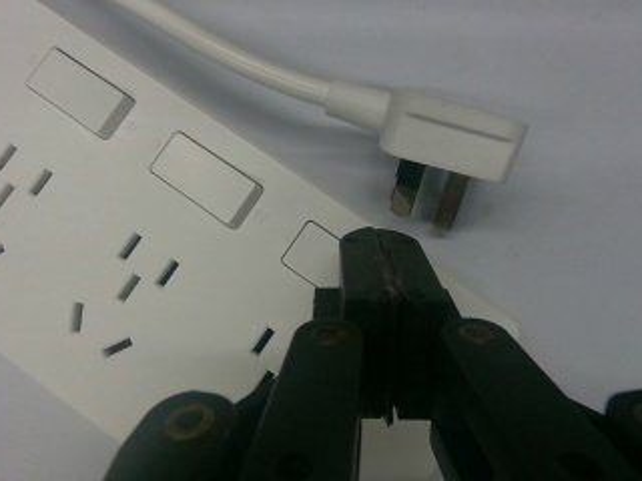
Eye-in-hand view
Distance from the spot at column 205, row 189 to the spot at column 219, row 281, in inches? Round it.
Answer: approximately 1 in
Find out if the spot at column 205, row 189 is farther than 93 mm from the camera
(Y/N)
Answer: Y
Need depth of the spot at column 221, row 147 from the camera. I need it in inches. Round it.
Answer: approximately 5 in
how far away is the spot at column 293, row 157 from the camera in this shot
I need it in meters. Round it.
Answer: approximately 0.14 m
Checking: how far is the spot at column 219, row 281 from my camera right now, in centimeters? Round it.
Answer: approximately 12 cm
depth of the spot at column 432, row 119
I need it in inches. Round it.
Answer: approximately 4 in
